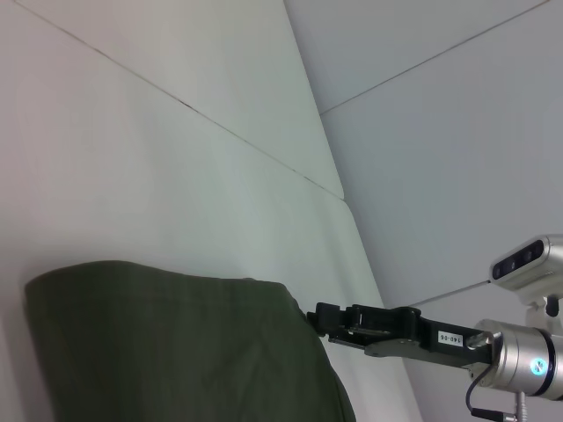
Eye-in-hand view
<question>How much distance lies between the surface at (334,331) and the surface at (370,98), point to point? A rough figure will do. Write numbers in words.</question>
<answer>Fifty-five centimetres</answer>
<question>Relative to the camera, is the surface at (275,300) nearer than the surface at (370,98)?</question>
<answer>Yes</answer>
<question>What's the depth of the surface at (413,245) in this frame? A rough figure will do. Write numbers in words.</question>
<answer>Eighty-seven centimetres</answer>
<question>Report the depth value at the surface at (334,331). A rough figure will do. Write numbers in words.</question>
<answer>Fifty centimetres</answer>
